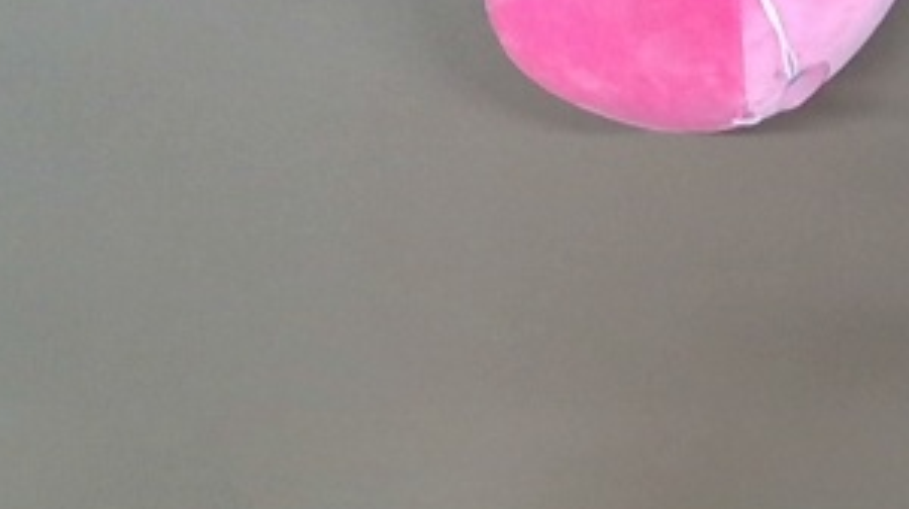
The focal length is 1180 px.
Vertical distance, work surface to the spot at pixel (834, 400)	0.000 metres.
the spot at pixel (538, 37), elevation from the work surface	0.099 metres.
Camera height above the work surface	0.622 metres.
